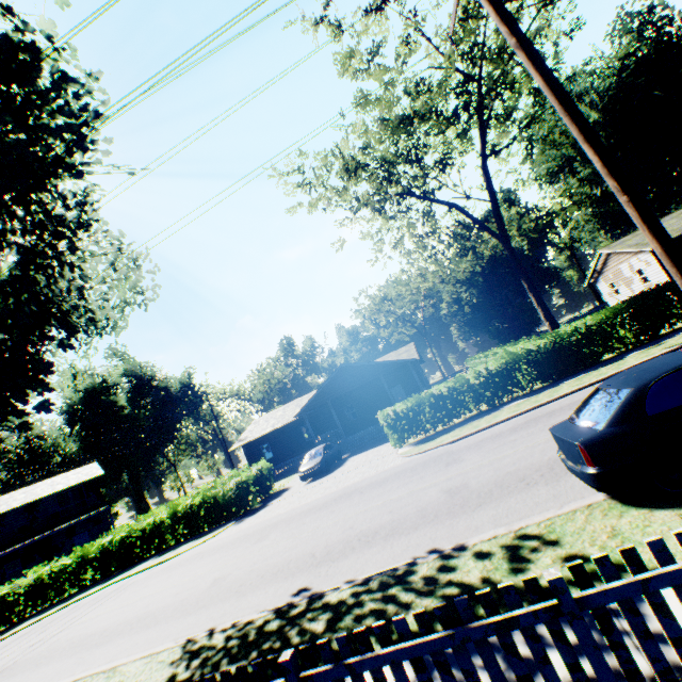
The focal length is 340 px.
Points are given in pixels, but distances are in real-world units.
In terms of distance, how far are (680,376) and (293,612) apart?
7718 mm

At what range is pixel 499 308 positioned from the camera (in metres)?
56.6

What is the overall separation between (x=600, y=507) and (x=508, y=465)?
3.87 metres

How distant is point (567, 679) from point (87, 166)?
15723 mm

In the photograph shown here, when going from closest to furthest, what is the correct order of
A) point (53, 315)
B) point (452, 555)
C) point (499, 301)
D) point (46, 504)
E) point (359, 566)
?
point (452, 555), point (359, 566), point (53, 315), point (46, 504), point (499, 301)

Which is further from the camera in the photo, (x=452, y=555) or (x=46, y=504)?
(x=46, y=504)

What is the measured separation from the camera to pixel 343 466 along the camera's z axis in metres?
21.9

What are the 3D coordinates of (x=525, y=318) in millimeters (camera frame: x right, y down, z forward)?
(29515, -3658, 54438)

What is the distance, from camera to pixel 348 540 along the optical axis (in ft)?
29.7

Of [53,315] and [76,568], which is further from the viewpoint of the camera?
[76,568]

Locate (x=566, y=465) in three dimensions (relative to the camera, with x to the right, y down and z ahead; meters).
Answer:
(4.04, 2.22, 6.11)

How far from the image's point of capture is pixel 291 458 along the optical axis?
3462 centimetres

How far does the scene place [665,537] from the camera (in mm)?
4164

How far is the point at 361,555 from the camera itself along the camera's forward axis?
784 centimetres

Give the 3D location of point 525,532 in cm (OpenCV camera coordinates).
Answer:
(303, 314, 559)

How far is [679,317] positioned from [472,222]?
11405mm

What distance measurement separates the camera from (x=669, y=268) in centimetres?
473

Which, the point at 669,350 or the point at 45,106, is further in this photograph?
the point at 669,350

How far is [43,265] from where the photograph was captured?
10.4 metres

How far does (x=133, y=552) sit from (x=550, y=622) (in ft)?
88.7

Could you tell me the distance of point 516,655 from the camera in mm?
2730

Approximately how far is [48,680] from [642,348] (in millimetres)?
23576

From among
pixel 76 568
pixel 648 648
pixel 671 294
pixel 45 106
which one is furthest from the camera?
pixel 76 568
